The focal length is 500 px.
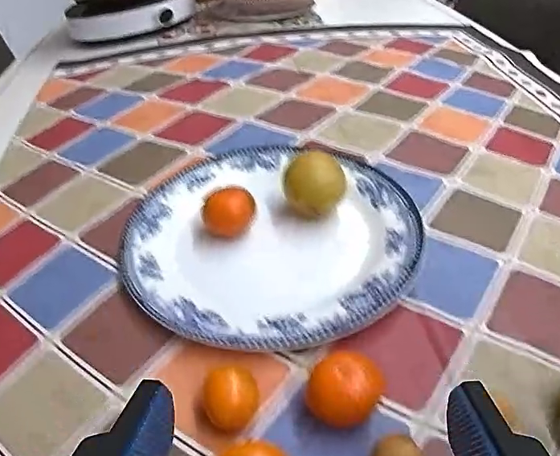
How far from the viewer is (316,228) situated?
36.5 centimetres

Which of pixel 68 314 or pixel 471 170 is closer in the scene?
pixel 68 314

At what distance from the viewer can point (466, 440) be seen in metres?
0.100

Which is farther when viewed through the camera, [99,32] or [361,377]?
[99,32]

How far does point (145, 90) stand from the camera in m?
0.603

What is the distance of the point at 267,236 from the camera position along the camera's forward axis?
0.360 meters

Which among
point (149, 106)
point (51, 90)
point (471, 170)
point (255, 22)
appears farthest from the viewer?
point (255, 22)

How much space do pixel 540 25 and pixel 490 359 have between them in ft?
2.339

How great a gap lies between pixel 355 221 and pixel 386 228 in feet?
0.086

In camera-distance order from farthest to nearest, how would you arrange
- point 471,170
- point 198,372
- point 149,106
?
point 149,106 → point 471,170 → point 198,372

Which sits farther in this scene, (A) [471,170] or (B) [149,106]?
(B) [149,106]

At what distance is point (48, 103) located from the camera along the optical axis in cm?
60.9

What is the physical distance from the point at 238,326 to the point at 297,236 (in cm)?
9.6

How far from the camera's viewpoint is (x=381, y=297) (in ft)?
0.964

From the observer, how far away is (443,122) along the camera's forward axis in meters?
0.498

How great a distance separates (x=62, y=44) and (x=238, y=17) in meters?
0.341

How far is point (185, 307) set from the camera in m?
0.299

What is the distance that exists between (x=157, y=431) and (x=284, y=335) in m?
0.173

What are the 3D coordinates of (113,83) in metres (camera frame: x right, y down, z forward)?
(-0.230, -0.201, 0.636)

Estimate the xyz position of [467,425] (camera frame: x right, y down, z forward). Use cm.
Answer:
(4.2, 4.5, 10.0)

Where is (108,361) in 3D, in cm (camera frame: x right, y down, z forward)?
(-10.6, 8.0, 28.2)

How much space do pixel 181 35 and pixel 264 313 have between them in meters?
0.637

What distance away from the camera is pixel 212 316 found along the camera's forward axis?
0.962ft
